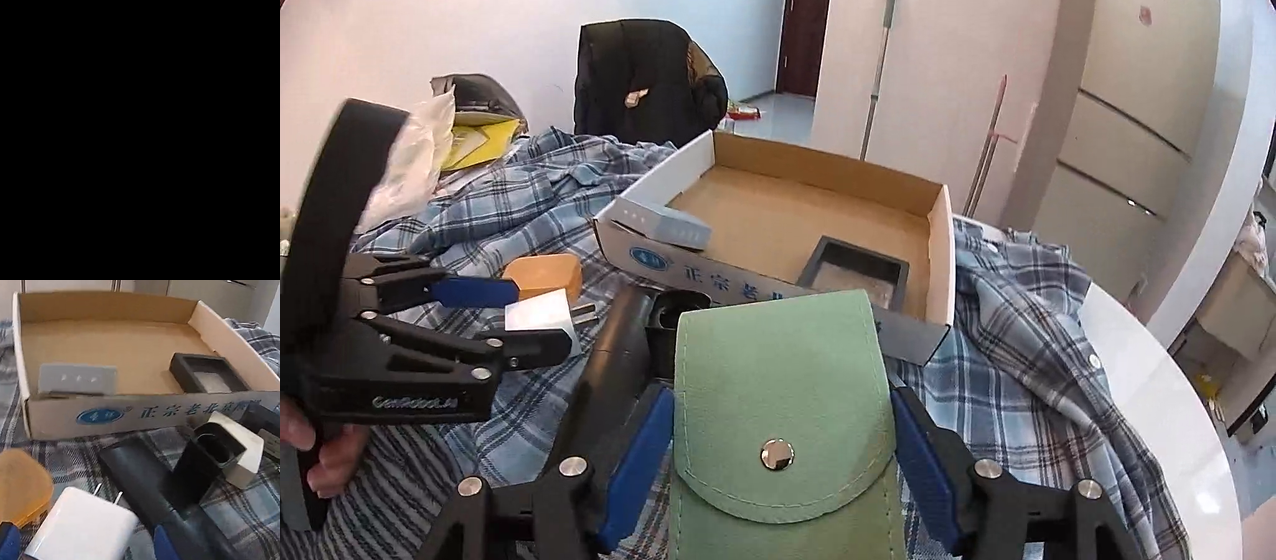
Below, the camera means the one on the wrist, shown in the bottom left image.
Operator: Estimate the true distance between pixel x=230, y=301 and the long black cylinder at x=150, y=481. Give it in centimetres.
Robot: 147.1
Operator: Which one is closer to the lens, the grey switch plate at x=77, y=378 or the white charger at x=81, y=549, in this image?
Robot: white charger
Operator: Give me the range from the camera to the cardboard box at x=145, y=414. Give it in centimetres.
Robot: 19.3
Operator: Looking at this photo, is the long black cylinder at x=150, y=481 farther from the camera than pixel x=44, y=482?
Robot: yes
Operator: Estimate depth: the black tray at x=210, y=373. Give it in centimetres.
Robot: 28.6
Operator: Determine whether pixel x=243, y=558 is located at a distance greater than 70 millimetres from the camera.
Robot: yes
